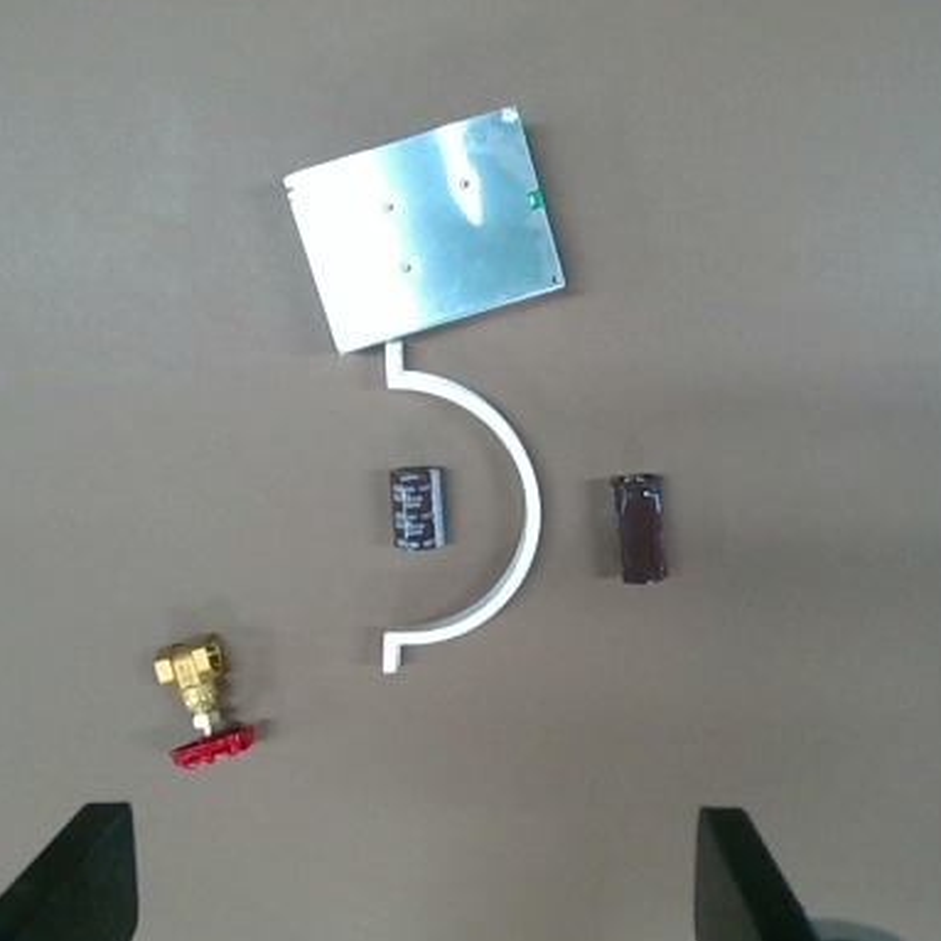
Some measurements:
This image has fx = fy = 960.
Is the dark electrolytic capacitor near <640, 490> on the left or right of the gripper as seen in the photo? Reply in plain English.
To center on the dark electrolytic capacitor near <640, 490>, the arm must translate right.
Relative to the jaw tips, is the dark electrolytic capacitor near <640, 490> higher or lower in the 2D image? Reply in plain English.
In the 2D image, the dark electrolytic capacitor near <640, 490> appears higher than the jaw tips.
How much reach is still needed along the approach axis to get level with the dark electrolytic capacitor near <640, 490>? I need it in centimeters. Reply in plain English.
Depth-wise, along the approach, the dark electrolytic capacitor near <640, 490> lies in front of the fingers by 39.4cm.
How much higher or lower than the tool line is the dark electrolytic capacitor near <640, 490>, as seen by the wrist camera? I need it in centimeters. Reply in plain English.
Looking through the wrist camera, the vertical separation between the gripper's forward line and the dark electrolytic capacitor near <640, 490> is 3.3cm up.
